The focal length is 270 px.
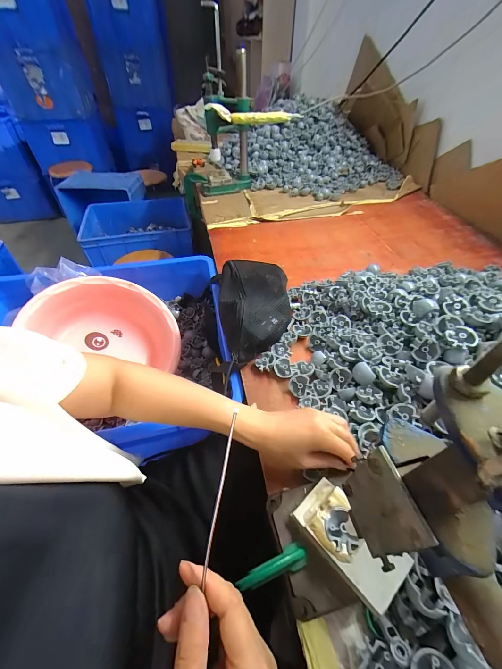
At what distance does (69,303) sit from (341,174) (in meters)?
1.153

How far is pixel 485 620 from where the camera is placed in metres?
0.146

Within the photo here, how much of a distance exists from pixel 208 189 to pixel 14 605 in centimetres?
122.3

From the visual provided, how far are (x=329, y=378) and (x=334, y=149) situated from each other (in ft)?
4.189

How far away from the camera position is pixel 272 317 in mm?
516

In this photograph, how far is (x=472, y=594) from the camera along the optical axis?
0.152 m

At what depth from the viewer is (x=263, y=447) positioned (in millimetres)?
323

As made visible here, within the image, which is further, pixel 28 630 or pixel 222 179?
pixel 222 179

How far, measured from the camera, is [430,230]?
2.884 feet

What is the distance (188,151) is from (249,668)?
2.054 metres

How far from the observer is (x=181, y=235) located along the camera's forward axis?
4.777ft

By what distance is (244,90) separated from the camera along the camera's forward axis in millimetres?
1361

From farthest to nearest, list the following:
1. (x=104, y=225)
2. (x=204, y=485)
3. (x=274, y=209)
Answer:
1. (x=104, y=225)
2. (x=274, y=209)
3. (x=204, y=485)

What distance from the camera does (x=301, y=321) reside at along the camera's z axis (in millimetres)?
562

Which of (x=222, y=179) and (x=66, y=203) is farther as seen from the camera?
(x=66, y=203)

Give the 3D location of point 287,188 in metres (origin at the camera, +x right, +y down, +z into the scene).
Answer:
(0.151, -0.609, 1.121)

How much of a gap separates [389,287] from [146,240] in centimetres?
133.5

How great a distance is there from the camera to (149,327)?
734 millimetres

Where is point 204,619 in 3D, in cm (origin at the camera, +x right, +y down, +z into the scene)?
(-3.0, 18.4, 17.3)

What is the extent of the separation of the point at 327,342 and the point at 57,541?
443 mm

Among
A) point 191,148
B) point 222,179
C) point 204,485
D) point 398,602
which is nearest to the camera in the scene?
point 398,602

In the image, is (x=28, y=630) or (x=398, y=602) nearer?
(x=28, y=630)

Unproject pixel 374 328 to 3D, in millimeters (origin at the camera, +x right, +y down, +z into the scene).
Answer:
(231, -12, 502)
